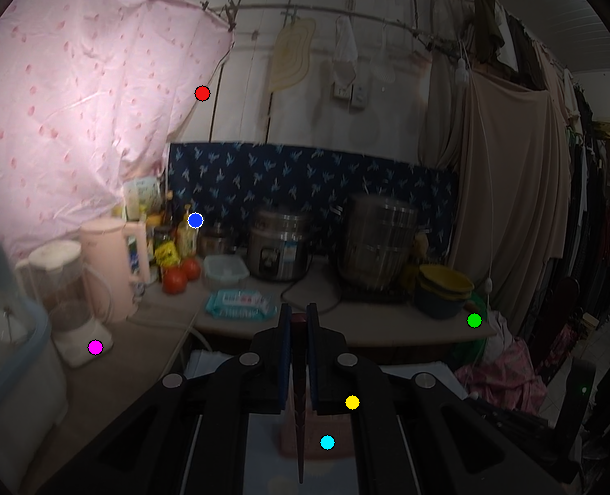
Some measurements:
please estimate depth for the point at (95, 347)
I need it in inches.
14.0 in
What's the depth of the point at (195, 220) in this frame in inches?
40.9 in
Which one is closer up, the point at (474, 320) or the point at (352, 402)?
The point at (352, 402)
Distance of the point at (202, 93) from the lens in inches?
40.3 in
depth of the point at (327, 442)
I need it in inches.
11.9 in
